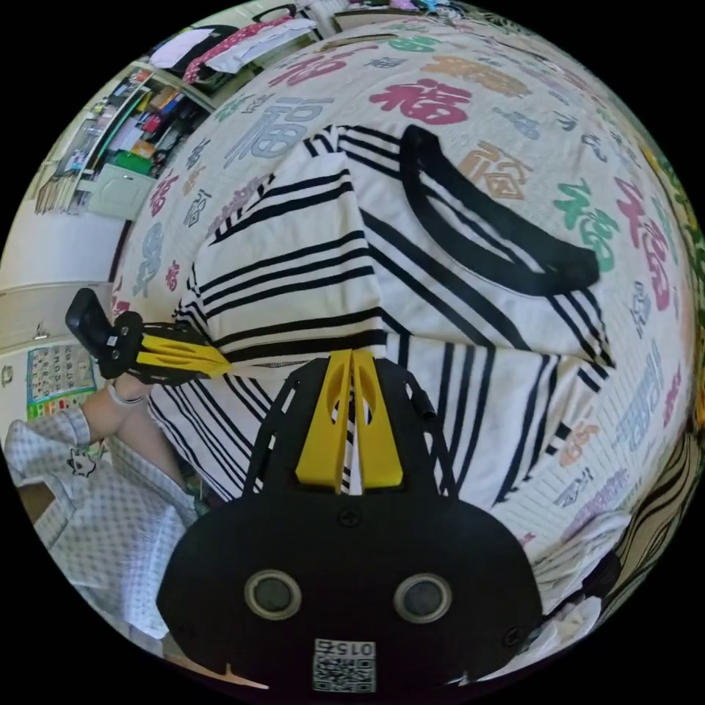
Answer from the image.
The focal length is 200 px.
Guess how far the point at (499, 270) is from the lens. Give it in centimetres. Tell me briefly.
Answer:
The depth of the point at (499, 270) is 12.3 cm.
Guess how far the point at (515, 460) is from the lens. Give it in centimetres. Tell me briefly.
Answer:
The depth of the point at (515, 460) is 14.1 cm.
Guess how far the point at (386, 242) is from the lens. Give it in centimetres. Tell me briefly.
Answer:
The depth of the point at (386, 242) is 14.8 cm.
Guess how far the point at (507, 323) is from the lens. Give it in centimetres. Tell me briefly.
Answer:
The depth of the point at (507, 323) is 13.1 cm.
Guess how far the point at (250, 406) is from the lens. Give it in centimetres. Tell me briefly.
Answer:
The depth of the point at (250, 406) is 20.8 cm.
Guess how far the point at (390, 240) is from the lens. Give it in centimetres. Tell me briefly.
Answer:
The depth of the point at (390, 240) is 14.7 cm.
